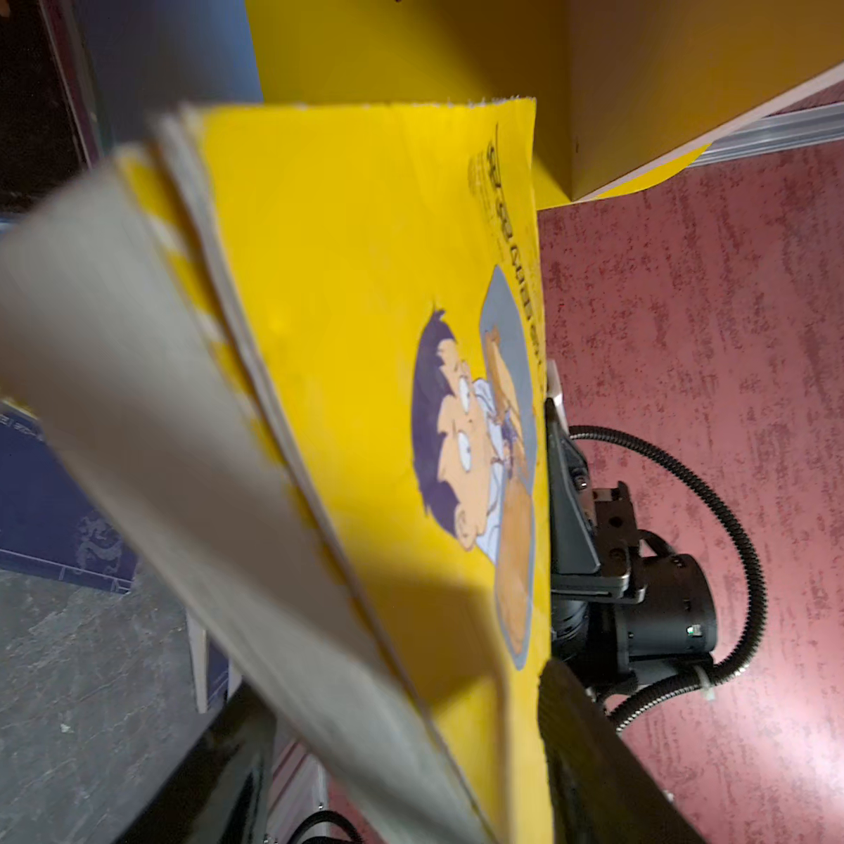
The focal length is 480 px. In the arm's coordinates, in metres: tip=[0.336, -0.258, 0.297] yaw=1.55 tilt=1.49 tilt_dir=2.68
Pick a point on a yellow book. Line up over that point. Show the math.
Yellow book: pixel (359, 329)
Where the gripper would land: (404, 694)
Error right in the image: about -0.061 m
Error up in the image: about 0.032 m
Image right, in the arm's axes = (cos(yaw), sin(yaw)) = (cos(1.55), sin(1.55)) = (0.021, 1.000)
Image up, in the arm's axes = (-sin(yaw), cos(yaw)) = (-1.000, 0.021)
Move = error right * image right + error up * image up = -0.061 * (0.021, 1.000) + 0.032 * (-1.000, 0.021) = (-0.033, -0.060) m
New position = tip + move = (0.336, -0.258) + (-0.033, -0.060) = (0.303, -0.318) m
Length of the move = sqrt((-0.033)^2 + (-0.060)^2) = 0.068 m
Already lined up (within 0.02 m)? 0.068 >= 0.02, so no
